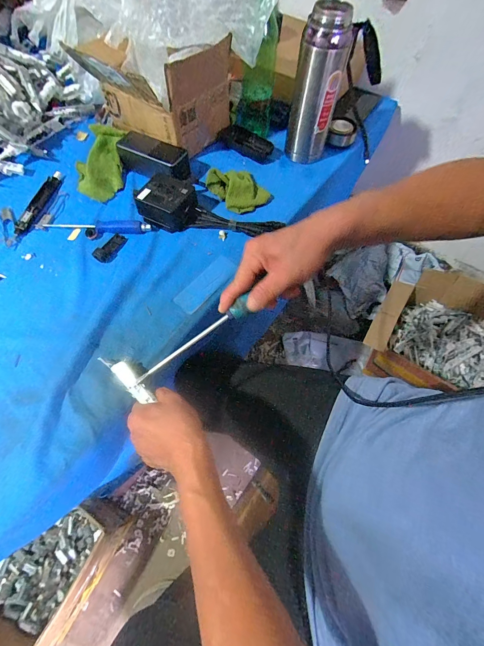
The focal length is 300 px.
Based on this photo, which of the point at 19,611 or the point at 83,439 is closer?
the point at 83,439

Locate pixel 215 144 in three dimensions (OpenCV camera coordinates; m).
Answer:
(-0.053, -0.357, 0.600)

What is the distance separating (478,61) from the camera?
0.62 meters

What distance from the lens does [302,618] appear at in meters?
0.36

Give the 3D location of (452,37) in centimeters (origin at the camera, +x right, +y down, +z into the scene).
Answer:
(43.0, -58.5, 61.3)

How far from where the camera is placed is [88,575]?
667mm

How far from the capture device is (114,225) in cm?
50.3

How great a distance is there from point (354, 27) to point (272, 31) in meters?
0.16

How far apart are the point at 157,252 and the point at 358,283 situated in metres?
0.77

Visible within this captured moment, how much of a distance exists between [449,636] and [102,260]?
546mm

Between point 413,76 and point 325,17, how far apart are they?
0.41 meters

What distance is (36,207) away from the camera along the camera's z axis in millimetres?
520

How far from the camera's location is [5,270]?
467mm

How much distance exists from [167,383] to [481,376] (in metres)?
0.92

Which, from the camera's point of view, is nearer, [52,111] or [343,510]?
[343,510]

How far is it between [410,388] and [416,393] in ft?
0.04

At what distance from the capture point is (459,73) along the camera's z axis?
644mm

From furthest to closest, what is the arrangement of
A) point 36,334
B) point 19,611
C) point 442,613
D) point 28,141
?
point 19,611
point 28,141
point 36,334
point 442,613

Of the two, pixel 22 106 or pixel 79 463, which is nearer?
pixel 79 463

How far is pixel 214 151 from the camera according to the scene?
600mm

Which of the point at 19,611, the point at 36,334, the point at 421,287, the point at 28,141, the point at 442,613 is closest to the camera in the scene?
the point at 442,613

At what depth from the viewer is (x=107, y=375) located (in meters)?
0.39

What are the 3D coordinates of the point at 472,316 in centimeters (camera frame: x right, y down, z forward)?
(73.3, -2.1, 95.1)
